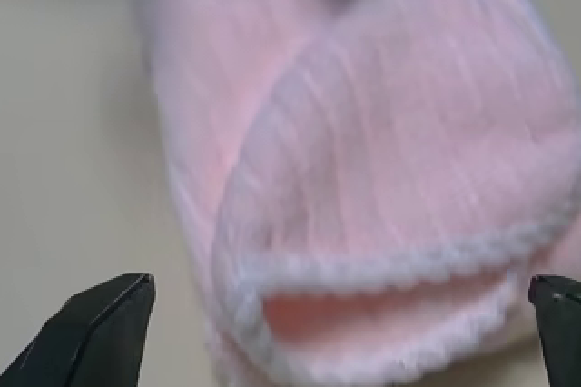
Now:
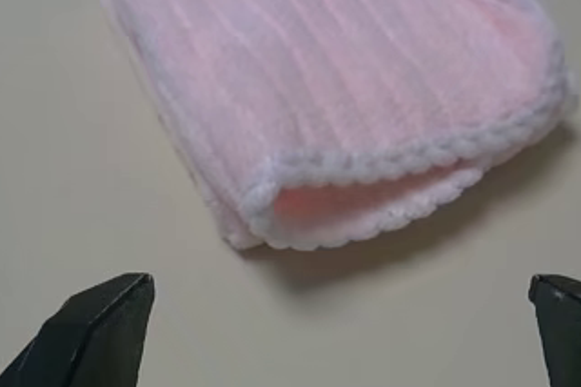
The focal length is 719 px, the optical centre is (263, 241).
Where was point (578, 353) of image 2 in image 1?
on the gripper
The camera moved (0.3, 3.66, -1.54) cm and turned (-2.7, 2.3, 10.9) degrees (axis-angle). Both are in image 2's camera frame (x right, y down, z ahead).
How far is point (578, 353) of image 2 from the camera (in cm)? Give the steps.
Match in image 1: it moves with the camera, so can't triangulate
Depth ≈ 10.4 cm
